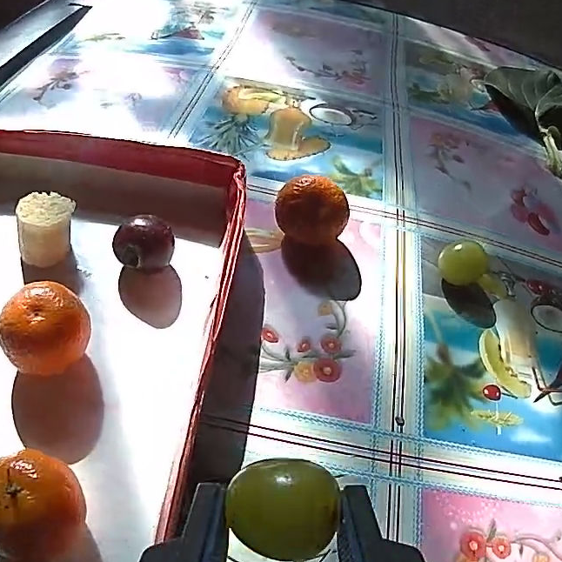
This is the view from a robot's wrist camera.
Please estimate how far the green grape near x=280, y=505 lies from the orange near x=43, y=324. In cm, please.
Estimated: 11.8 centimeters.
